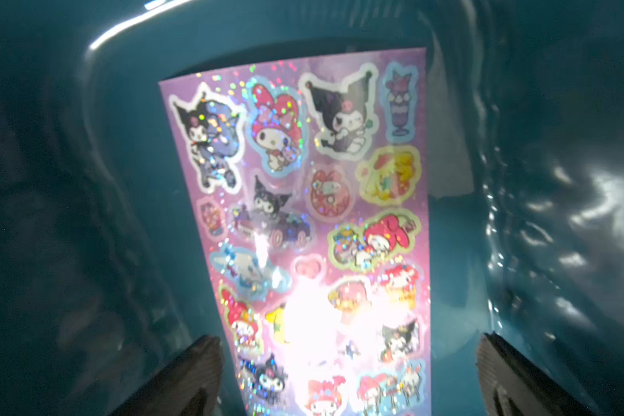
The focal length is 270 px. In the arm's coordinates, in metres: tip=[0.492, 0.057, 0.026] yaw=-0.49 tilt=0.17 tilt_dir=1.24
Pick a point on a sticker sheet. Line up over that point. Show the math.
Sticker sheet: pixel (306, 166)
Spot straight below the gripper: (346, 315)
Error right in the image ~ -0.015 m
Error up in the image ~ 0.058 m
Image right, in the arm's axes = (cos(yaw), sin(yaw)) = (cos(-0.49), sin(-0.49)) = (0.882, -0.471)
Image up, in the arm's axes = (-sin(yaw), cos(yaw)) = (0.471, 0.882)
Move = error right * image right + error up * image up = -0.015 * (0.882, -0.471) + 0.058 * (0.471, 0.882) = (0.014, 0.058) m
New position = tip + move = (0.492, 0.057) + (0.014, 0.058) = (0.506, 0.115) m
Distance to move = sqrt(0.014**2 + 0.058**2) = 0.060 m
Lined up to begin with (within 0.02 m)? 0.060 >= 0.02, so no
